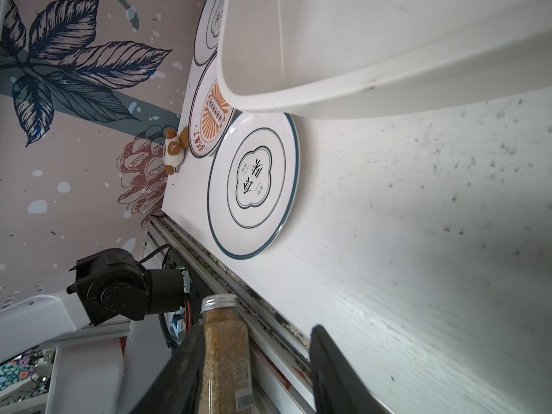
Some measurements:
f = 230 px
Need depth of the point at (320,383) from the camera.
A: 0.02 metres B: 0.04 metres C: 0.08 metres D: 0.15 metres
C: 0.08 metres
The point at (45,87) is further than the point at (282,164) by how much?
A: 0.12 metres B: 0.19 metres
B: 0.19 metres
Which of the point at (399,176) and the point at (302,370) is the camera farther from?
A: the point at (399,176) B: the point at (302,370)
B: the point at (302,370)
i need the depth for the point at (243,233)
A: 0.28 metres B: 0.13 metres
A: 0.28 metres
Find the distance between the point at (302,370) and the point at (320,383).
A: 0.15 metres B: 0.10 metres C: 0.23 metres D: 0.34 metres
A: 0.15 metres
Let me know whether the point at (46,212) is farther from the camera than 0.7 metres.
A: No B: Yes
A: No
